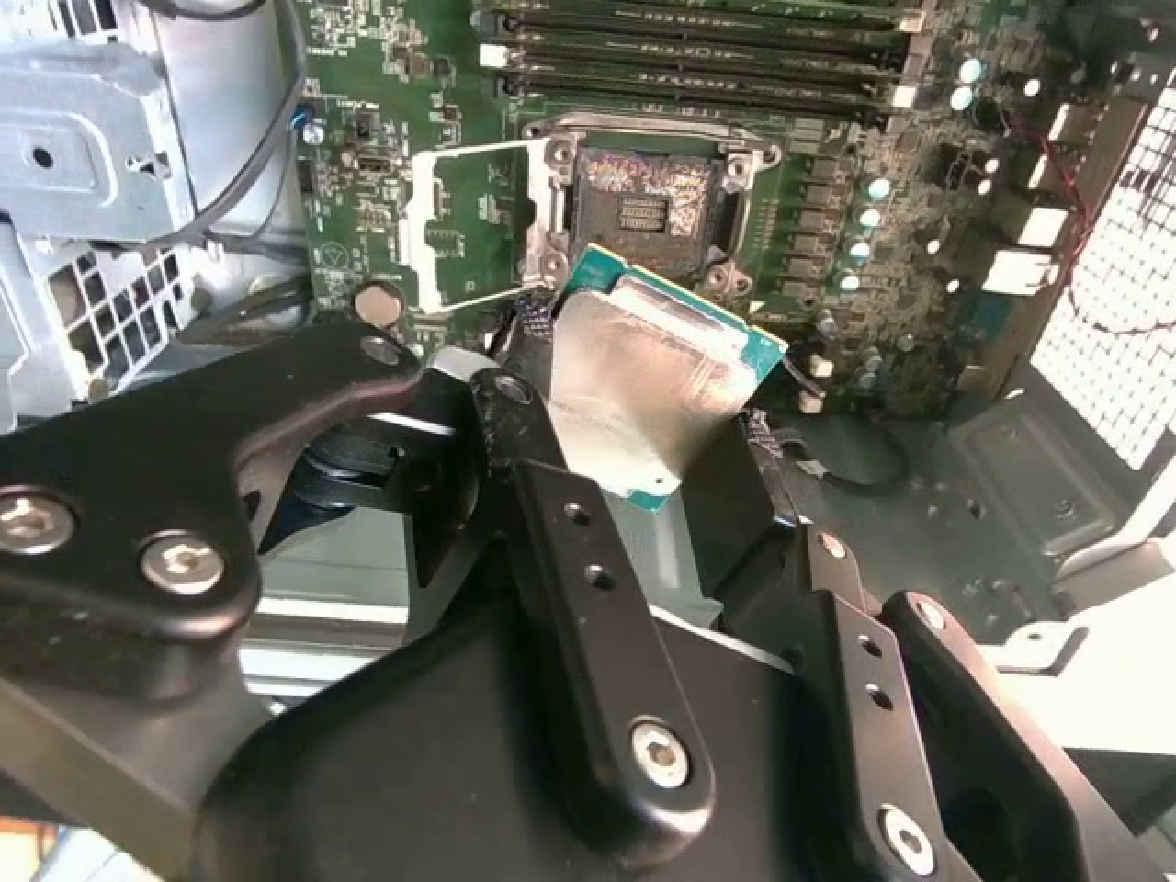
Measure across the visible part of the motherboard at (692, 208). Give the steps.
True size ≈ 28.5 cm
Edges: (305, 208), (991, 208)
Apparent size = 991 - 305 = 686 px
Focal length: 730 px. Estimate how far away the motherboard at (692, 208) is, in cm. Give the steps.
Depth = focal length × true size / apparent size = 730 × 28.5 / 686 = 30.3 cm
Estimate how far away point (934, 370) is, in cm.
34.5
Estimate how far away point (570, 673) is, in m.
0.07
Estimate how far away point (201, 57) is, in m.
0.28
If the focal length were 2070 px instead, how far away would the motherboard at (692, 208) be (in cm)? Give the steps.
Depth = focal length × true size / apparent size = 2070 × 28.5 / 686 = 86.0 cm
